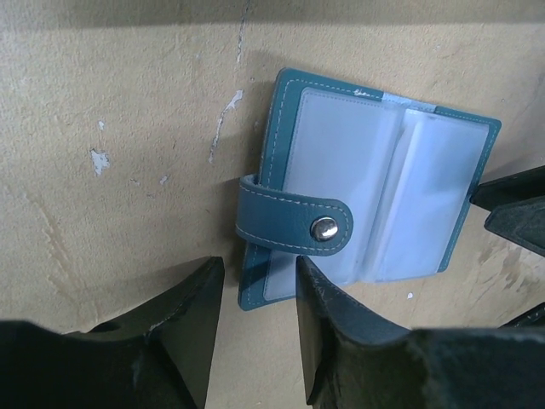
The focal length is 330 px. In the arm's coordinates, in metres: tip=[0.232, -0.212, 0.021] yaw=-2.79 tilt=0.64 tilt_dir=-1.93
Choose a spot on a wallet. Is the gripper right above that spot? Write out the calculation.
Wallet: pixel (366, 181)
Where the gripper would land: (258, 263)
Gap right in the picture ≈ 0.056 m
Gap up in the picture ≈ 0.032 m
Picture right, in the arm's axes = (cos(yaw), sin(yaw)) = (cos(-2.79), sin(-2.79)) = (-0.939, -0.344)
Picture up, in the arm's axes = (-sin(yaw), cos(yaw)) = (0.344, -0.939)
Move = gap right × picture right + gap up × picture up = 0.056 × (-0.939, -0.344) + 0.032 × (0.344, -0.939) = (-0.042, -0.049) m
Target = tip + move = (0.232, -0.212) + (-0.042, -0.049) = (0.190, -0.261) m
Length of the move = √((-0.042)² + (-0.049)²) = 0.065 m
Lined up (within 0.02 m)? 0.065 ≥ 0.02, so no
